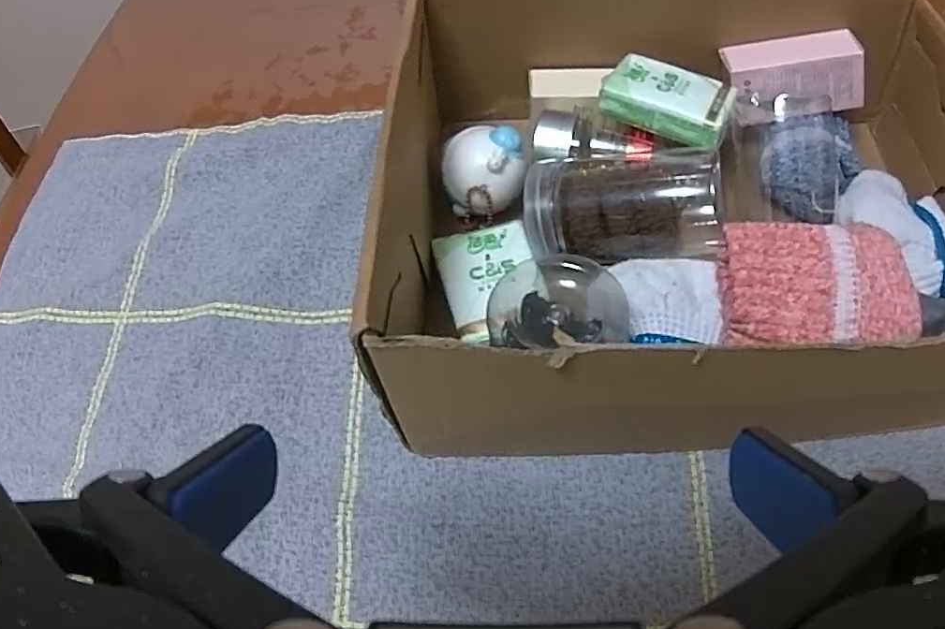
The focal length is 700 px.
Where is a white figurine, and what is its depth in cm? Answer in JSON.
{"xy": [479, 177], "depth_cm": 34.4}
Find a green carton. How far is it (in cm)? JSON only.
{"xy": [667, 97], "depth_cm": 33.4}
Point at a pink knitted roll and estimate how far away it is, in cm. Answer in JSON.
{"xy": [817, 285], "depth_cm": 26.2}
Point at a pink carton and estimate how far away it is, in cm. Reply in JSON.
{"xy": [793, 65], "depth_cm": 34.8}
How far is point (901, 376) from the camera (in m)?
0.23
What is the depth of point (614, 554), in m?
0.27
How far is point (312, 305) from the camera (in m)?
0.35
